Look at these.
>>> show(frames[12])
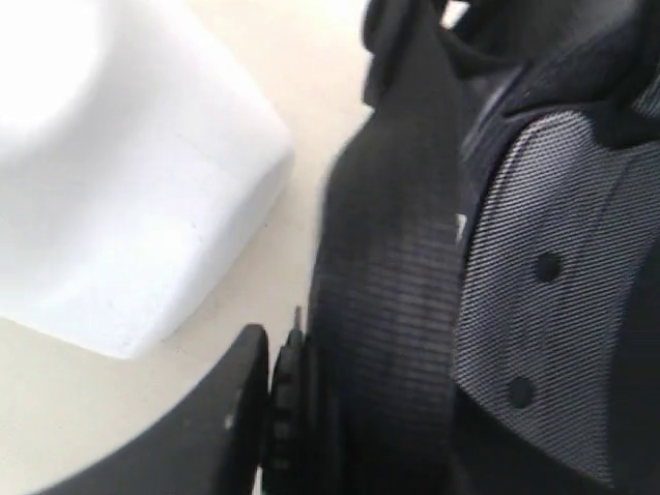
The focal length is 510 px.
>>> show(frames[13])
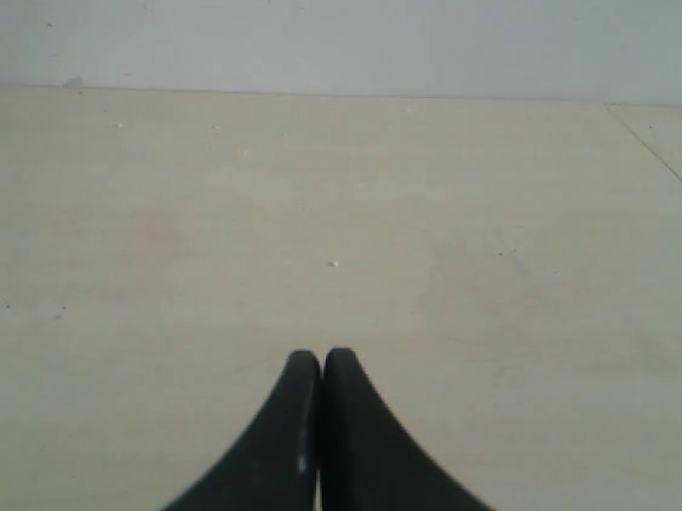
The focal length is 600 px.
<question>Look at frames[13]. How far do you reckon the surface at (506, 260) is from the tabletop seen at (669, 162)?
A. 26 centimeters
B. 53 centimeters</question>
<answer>A</answer>
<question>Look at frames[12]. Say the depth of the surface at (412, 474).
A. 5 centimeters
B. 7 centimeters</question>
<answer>B</answer>
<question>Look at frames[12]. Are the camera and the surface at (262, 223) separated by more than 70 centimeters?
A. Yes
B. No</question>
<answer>B</answer>
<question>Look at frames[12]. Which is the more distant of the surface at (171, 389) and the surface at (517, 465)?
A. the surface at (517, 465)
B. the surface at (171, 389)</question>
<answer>B</answer>
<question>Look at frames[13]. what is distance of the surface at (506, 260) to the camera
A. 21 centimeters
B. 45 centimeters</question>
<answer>B</answer>
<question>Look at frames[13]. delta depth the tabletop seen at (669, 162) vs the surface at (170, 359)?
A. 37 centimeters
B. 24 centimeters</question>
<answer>B</answer>
